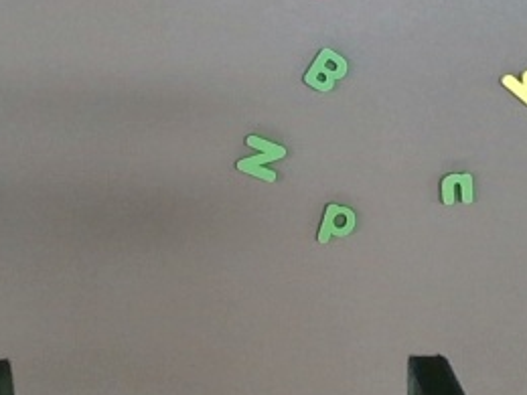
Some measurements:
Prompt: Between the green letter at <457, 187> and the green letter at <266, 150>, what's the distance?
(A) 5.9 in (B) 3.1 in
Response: (A) 5.9 in

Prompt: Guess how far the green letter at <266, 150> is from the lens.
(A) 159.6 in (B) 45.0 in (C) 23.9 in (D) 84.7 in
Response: (C) 23.9 in

